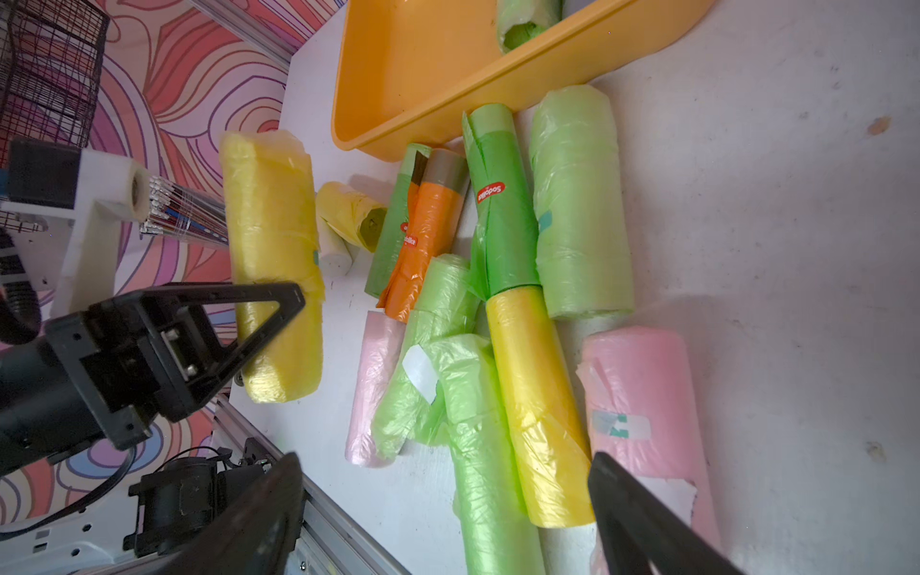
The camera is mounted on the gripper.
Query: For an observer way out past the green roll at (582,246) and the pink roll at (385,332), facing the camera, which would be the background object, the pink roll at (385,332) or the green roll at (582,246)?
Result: The green roll
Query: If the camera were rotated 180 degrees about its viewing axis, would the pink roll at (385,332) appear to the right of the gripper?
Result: Yes
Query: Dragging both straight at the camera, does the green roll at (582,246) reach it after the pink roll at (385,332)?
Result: No
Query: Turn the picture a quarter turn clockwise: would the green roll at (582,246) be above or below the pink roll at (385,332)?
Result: Below
